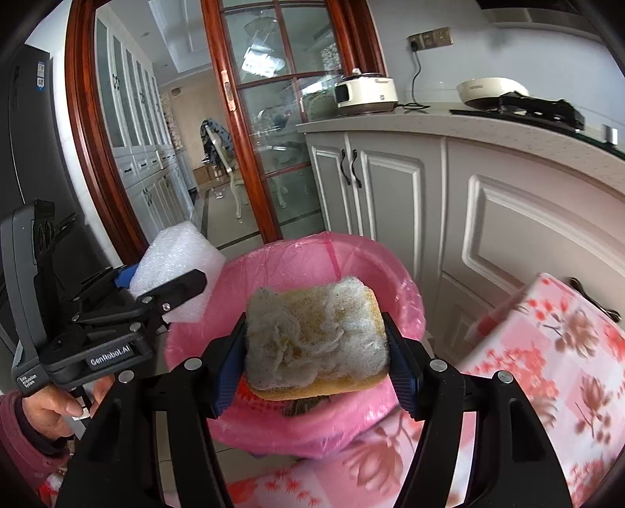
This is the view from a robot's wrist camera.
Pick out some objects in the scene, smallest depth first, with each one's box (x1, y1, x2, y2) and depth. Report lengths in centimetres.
- pink trash bin: [164, 232, 425, 458]; 12.2 cm
- white cabinet: [428, 274, 492, 364]; 53.0 cm
- white cabinet: [348, 132, 446, 318]; 57.4 cm
- white cabinet: [306, 132, 359, 234]; 86.1 cm
- white cabinet: [127, 182, 164, 243]; 127.6 cm
- glass door: [135, 60, 162, 147]; 166.1 cm
- glass door: [148, 74, 172, 149]; 225.4 cm
- white chair: [205, 125, 245, 219]; 225.8 cm
- white cabinet: [170, 162, 194, 220]; 266.2 cm

